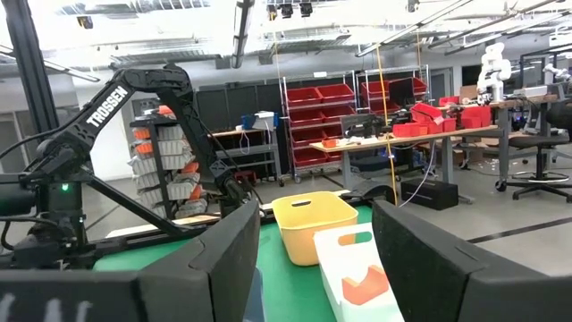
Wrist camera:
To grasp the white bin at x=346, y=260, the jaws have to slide right.
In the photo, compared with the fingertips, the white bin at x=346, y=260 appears lower.
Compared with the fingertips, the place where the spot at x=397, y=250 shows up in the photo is lower.
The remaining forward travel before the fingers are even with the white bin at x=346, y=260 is 25.4 cm.
